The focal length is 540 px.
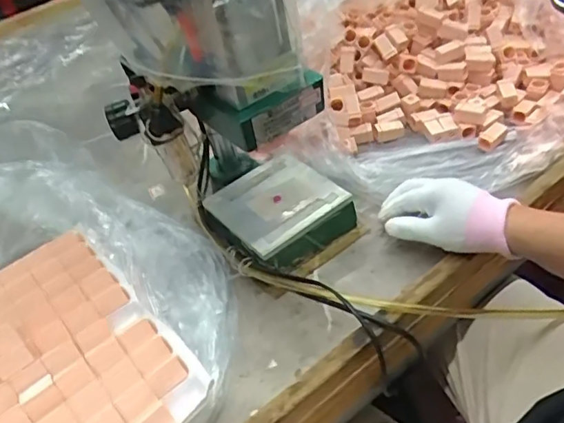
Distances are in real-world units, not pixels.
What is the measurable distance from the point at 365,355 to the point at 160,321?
0.618 ft

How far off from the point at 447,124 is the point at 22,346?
53.2 cm

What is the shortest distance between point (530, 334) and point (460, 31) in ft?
1.37

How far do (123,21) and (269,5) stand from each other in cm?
15.2

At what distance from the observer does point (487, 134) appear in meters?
0.65

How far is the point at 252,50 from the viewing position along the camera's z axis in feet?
1.41

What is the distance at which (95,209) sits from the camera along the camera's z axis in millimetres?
611

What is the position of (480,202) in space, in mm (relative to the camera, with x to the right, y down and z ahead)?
(184, -9, 501)

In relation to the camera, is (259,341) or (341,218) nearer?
(259,341)

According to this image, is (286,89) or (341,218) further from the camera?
(341,218)

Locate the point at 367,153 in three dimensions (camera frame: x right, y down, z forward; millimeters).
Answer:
(109, -73, 687)

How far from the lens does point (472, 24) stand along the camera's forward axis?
742mm

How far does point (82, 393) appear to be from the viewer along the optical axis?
0.46 meters

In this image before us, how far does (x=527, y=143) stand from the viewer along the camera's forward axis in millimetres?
607

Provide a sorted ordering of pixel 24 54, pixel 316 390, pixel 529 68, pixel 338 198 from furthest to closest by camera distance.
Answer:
pixel 24 54 → pixel 529 68 → pixel 338 198 → pixel 316 390

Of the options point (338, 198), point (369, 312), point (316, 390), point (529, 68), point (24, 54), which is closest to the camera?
point (316, 390)

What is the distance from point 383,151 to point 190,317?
329mm

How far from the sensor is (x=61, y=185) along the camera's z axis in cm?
61.9

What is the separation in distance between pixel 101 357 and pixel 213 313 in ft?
0.35

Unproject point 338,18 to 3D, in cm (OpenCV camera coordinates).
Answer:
(7.5, -25.6, 71.5)

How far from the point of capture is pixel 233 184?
2.038ft

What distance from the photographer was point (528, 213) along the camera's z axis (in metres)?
0.48

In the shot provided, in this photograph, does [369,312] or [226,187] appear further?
[226,187]
